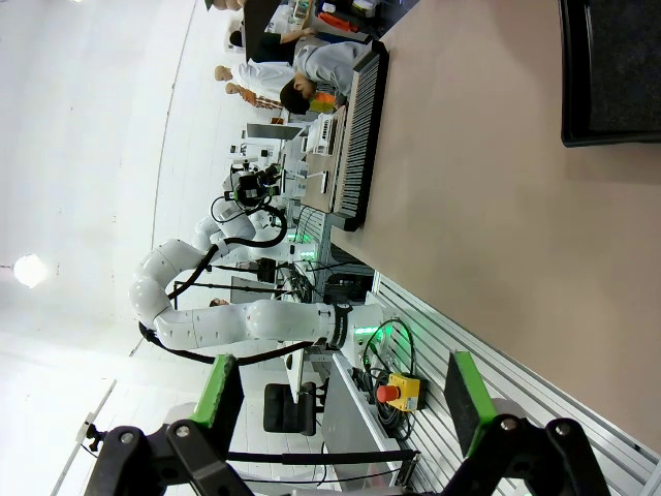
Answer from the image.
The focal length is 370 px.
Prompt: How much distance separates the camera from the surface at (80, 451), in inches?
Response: It's 94.2 inches away.

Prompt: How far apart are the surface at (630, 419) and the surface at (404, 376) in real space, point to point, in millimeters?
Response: Roughly 636 millimeters in a straight line.

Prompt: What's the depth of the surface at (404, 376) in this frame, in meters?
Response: Approximately 0.809 meters.

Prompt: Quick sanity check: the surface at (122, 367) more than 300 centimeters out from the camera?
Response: Yes

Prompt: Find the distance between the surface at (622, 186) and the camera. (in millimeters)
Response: Around 232 millimeters.

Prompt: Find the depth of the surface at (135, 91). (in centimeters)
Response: Roughly 409.6 centimeters from the viewpoint.

